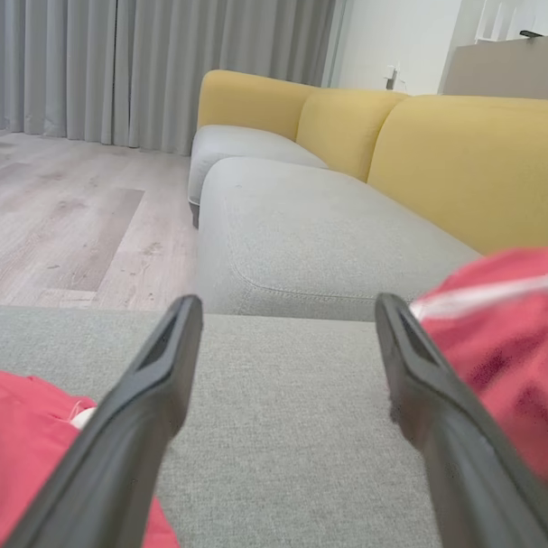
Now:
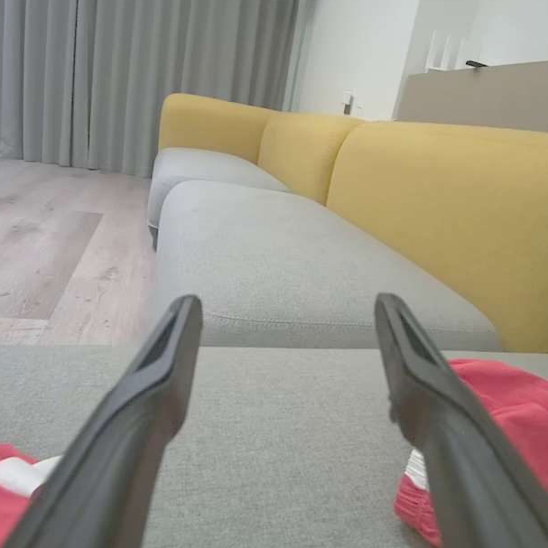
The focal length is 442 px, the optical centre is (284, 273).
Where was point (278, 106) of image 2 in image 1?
[317, 80]
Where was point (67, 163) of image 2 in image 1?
[108, 141]
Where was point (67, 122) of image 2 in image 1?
[108, 100]
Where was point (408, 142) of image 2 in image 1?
[457, 116]
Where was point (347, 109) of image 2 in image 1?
[389, 84]
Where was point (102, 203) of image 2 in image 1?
[143, 180]
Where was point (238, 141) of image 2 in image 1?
[277, 118]
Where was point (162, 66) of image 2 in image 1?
[201, 42]
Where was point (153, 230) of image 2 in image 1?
[194, 207]
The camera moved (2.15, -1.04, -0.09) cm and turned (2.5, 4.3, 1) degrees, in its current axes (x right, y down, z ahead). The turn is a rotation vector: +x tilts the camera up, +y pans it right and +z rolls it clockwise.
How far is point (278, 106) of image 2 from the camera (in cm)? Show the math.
Match in image 1: (317, 80)
Lens distortion: small
With the camera's turn undone = (317, 80) rotated by (-2.5, -4.3, -1) degrees = (280, 103)
Disparity in y = 103 - 106 = -3 px, too small to triangulate
Depth by eye ~ 353.1 cm
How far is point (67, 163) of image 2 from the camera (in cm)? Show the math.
Match in image 1: (108, 141)
Lens distortion: small
With the camera's turn undone = (108, 141) rotated by (-2.5, -4.3, -1) degrees = (69, 161)
Disparity in x = 69 - 67 = 2 px, too small to triangulate
Depth by eye ~ 327.5 cm
